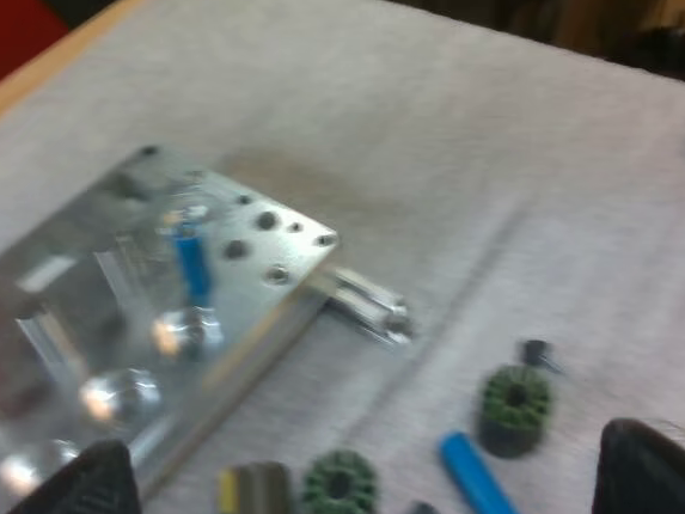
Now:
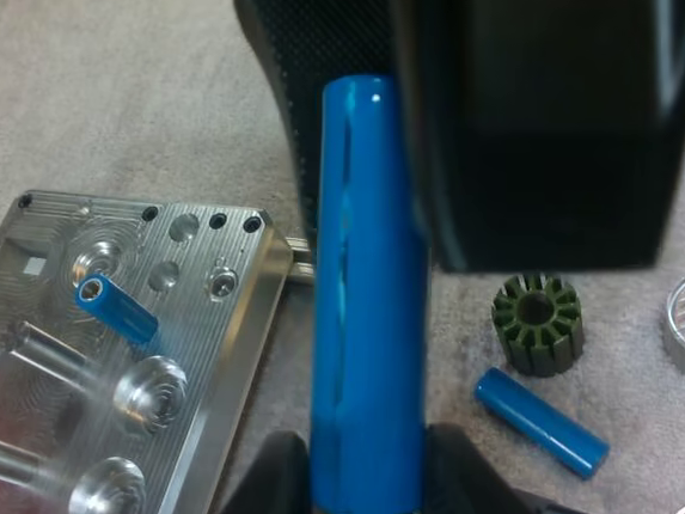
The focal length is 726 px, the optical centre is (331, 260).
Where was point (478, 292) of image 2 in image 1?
[474, 371]
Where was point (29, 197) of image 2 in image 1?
[153, 150]
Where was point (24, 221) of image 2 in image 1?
[141, 166]
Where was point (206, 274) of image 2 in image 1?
[268, 262]
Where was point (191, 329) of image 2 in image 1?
[239, 300]
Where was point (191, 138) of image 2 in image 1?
[294, 161]
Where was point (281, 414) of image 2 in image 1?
[272, 401]
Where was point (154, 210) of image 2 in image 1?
[248, 200]
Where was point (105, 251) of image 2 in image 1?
[195, 215]
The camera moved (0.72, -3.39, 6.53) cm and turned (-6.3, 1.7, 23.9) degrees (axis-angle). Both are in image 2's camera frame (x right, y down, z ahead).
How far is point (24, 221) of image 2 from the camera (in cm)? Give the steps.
Same point in image 1: (141, 166)
Lens distortion: small
Without the rotation = (141, 166) rotated by (6.3, -1.7, -23.9) degrees = (76, 177)
Disparity in x = 76 - 24 = 52 px
Pixels from centre = 76 - 331 = -255 px
Depth = (focal length · move right - pixels from centre · move ahead) / disparity = (726 · 0.72 - (-255) · 6.53) / 52 = (522.72 - (-1665.15)) / 52 = 2187.87 / 52 = 42.1 cm
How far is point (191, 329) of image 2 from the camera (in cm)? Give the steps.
Same point in image 1: (239, 300)
Lens distortion: small
Without the rotation = (239, 300) rotated by (6.3, -1.7, -23.9) degrees = (226, 261)
Disparity in y = 261 - 329 = -68 px
Pixels from centre = 261 - 260 = 1 px
Depth = (focal length · move down - pixels from centre · move ahead) / disparity = (726 · (-3.39) - 1 · 6.53) / (-68) = (-2461.14 - 6.53) / (-68) = -2467.67 / (-68) = 36.3 cm
